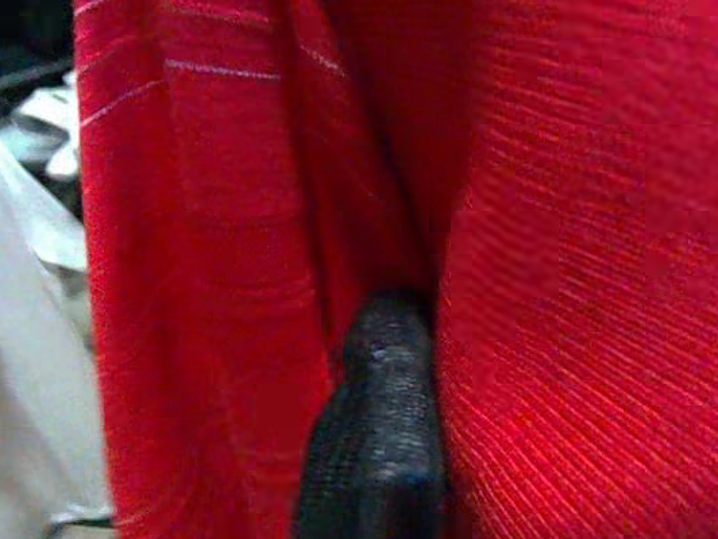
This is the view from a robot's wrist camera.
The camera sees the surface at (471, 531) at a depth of 2.4 inches.
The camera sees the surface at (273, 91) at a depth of 3.2 inches.
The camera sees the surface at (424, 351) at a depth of 2.8 inches.
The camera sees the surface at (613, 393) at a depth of 2.2 inches.
